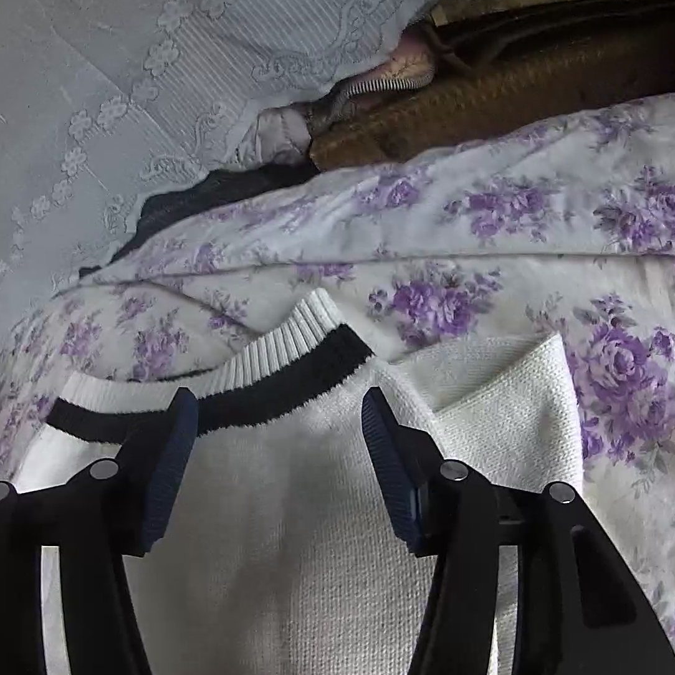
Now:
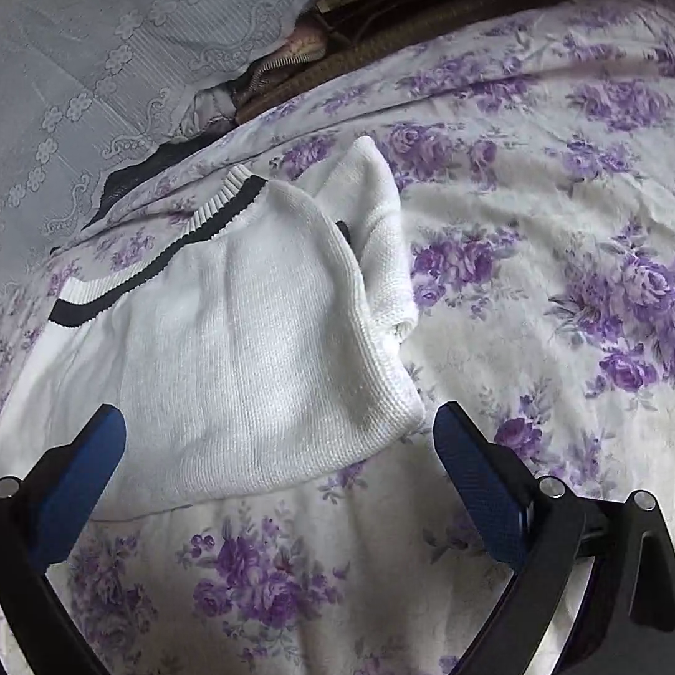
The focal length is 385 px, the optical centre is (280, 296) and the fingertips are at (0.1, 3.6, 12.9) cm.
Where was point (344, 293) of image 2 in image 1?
out of view
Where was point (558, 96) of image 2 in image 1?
out of view
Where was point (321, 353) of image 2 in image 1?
out of view
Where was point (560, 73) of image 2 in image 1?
out of view
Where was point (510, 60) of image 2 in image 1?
out of view
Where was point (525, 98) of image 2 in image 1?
out of view
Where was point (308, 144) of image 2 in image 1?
[439, 288]
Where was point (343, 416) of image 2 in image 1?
out of view
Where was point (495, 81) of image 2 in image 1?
out of view
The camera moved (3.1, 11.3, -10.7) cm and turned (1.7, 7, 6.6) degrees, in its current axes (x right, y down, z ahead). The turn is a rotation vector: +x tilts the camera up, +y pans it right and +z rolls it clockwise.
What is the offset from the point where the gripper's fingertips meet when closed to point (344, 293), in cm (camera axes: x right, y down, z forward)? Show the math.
Match in image 1: out of view, so can't triangulate
Depth ≈ 16.6 cm
Right of the camera = (x - centre x) × depth / focal length = (344 - 280) × 16.6 / 385 = 2.8 cm
Down from the camera = (y - centre y) × depth / focal length = (293 - 296) × 16.6 / 385 = -0.1 cm
From the fingertips = (right, down, depth) - fingertips = (2.8, -0.1, 16.6) - (0.1, 3.6, 12.9) = (2.7, -3.7, 3.7) cm
Between the fingers? no
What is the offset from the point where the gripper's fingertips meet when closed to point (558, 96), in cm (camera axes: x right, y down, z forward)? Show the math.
Match in image 1: out of view, so can't triangulate
Depth ≈ 17.1 cm
Right of the camera ≈ 17.6 cm
Down from the camera ≈ -12.7 cm
From the fingertips = (right, down, depth) - fingertips = (17.6, -12.7, 17.1) - (0.1, 3.6, 12.9) = (17.5, -16.3, 4.2) cm
Between the fingers? no
